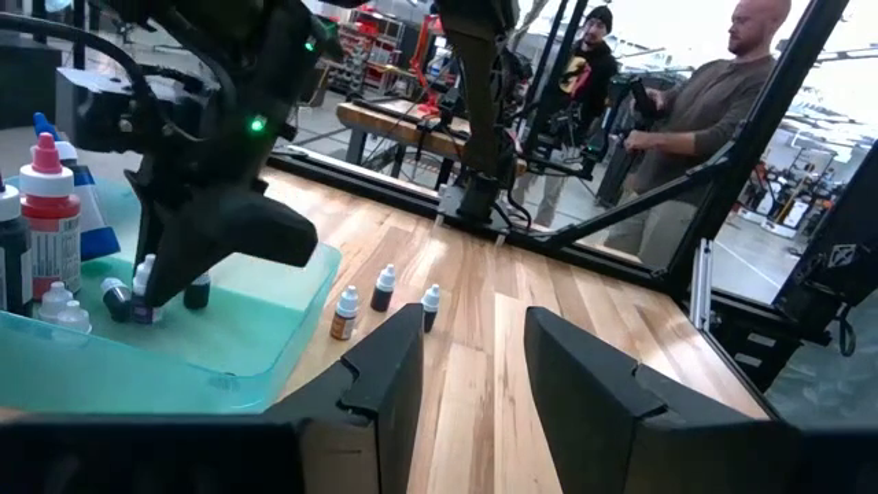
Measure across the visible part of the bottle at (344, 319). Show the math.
Actual span: about 4.5 cm
Endpoints: (338, 337), (355, 288)
Span in the image = sqrt((355 - 338)^2 + (337 - 288)^2) = 52 px
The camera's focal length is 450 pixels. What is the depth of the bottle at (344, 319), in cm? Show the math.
Depth = focal length * actual span / span in the image = 450 * 4.5 / 52 = 38.9 cm
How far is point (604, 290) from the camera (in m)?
0.70
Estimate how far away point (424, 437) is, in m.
0.31
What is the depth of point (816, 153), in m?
3.25
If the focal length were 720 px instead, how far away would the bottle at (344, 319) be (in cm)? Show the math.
Depth = focal length * actual span / span in the image = 720 * 4.5 / 52 = 62.3 cm
